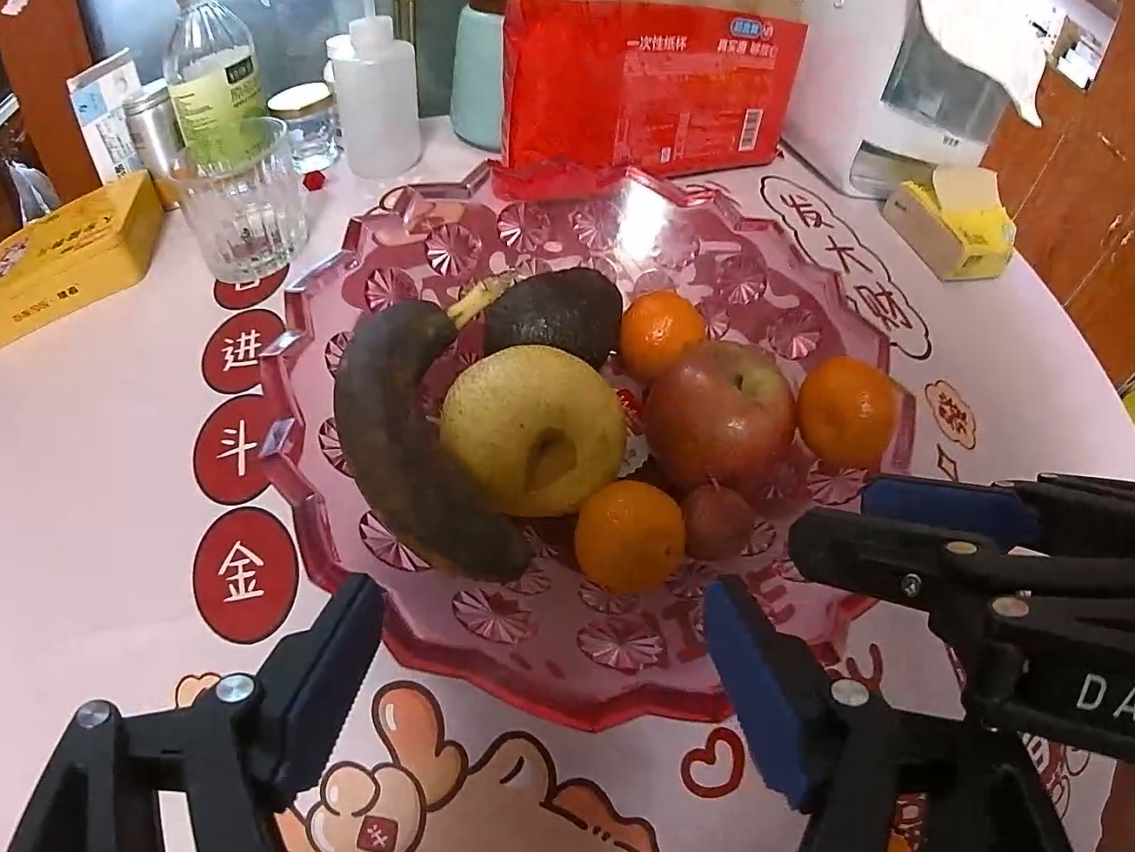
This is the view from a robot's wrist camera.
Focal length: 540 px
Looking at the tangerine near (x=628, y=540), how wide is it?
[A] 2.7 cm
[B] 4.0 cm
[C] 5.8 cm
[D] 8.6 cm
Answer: B
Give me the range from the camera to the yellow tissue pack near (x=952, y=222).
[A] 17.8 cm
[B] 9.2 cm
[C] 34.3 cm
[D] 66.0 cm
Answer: C
